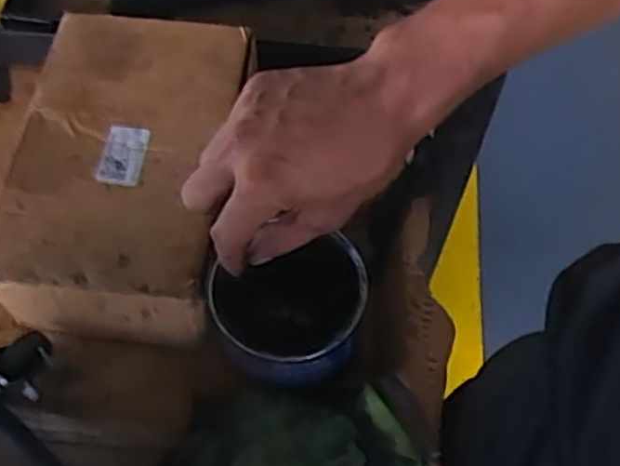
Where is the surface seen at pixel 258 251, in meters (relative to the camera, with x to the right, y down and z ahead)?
(-0.032, 0.012, 0.462)

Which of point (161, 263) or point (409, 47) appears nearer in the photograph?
point (409, 47)

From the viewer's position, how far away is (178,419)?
20.96 inches

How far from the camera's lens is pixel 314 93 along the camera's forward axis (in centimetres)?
40.6

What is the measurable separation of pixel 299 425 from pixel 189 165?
0.20 m

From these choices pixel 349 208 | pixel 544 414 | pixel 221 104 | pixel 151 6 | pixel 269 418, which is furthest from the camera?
pixel 151 6

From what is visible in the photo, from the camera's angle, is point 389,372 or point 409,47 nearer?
point 409,47

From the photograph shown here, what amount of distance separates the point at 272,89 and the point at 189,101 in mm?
178

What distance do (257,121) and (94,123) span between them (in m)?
0.21

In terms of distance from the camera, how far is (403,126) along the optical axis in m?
0.40

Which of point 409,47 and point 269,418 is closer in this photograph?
point 409,47

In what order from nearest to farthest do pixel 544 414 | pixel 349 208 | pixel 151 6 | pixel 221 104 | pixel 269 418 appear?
pixel 544 414 < pixel 349 208 < pixel 269 418 < pixel 221 104 < pixel 151 6

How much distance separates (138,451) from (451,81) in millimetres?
329

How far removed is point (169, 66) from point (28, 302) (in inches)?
8.29

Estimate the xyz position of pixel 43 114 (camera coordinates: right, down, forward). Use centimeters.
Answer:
(-20.3, -9.0, 56.7)

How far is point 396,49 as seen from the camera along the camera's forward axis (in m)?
0.40

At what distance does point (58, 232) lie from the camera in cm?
52.6

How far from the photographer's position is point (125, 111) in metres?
0.57

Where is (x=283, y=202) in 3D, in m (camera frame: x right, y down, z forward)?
(-0.014, -0.016, 0.395)

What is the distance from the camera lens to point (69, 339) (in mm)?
569

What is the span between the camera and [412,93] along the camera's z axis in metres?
0.39

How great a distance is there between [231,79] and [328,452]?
293 millimetres

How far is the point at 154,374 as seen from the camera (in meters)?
0.56
